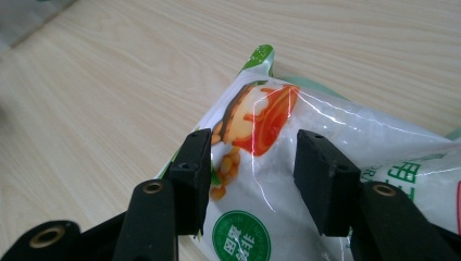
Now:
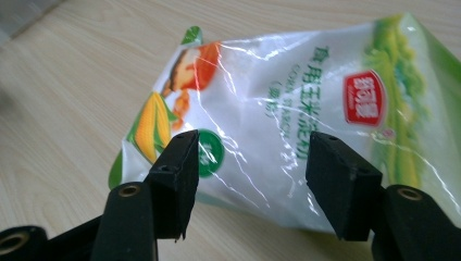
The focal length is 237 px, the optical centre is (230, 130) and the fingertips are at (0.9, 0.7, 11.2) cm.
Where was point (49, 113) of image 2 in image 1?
[40, 126]
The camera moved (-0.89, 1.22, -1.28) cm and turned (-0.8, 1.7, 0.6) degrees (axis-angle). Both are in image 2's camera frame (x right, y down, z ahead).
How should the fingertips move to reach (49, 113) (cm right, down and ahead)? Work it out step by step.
Same point in image 1: (40, 126)
Lens distortion: small
Without the rotation = (40, 126) rotated by (0.8, -1.7, -0.6) degrees = (28, 125)
Shift in x = 28 - 49 = -21 px
Pixels from centre = 28 - 230 = -202 px
Depth = (focal length × move right - pixels from centre × move ahead) / shift = (237 × (-0.89) - (-202) × (-1.28)) / (-21) = (-210.93 - 258.56) / (-21) = -469.49 / (-21) = 22.4 cm
Right of the camera ≈ -17.3 cm
Down from the camera ≈ -1.6 cm
Offset = (right, down, depth) - fingertips = (-17.3, -1.6, 22.4) - (0.9, 0.7, 11.2) = (-18.2, -2.3, 11.2) cm
Between the fingers? no
